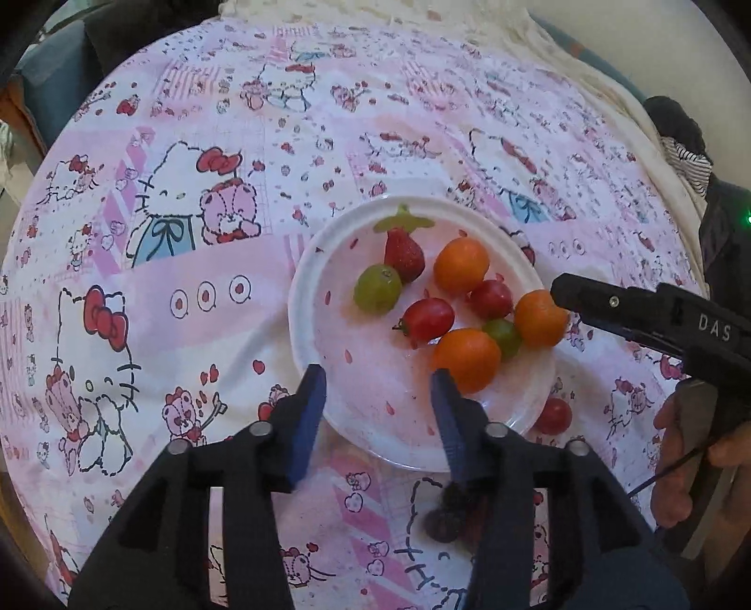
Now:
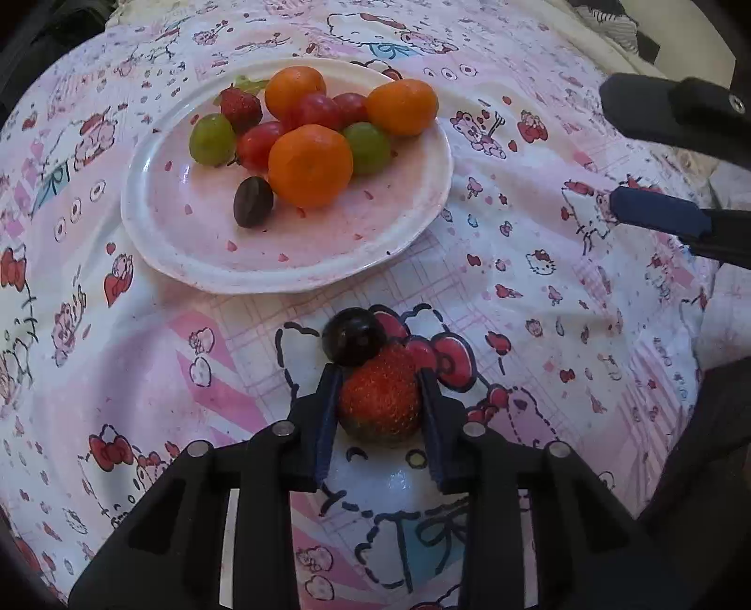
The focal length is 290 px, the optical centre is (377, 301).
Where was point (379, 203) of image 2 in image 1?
[496, 391]
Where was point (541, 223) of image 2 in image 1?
[589, 415]
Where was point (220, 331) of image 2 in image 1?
[376, 476]
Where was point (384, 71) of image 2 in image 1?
[523, 247]
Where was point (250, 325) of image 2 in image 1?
[398, 475]
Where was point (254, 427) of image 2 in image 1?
[382, 537]
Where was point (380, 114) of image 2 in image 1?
[525, 327]
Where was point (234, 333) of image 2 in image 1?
[386, 479]
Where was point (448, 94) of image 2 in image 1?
hidden
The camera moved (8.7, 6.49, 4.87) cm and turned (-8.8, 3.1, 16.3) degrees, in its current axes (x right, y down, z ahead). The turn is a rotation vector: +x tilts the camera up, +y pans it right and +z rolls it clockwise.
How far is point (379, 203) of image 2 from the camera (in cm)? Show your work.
In image 1: (496, 391)
Lens distortion: too large to triangulate
Estimated depth ≈ 15.6 cm
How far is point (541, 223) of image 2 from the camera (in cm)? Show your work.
In image 1: (589, 415)
Lens distortion: too large to triangulate
Estimated depth ≈ 15.8 cm
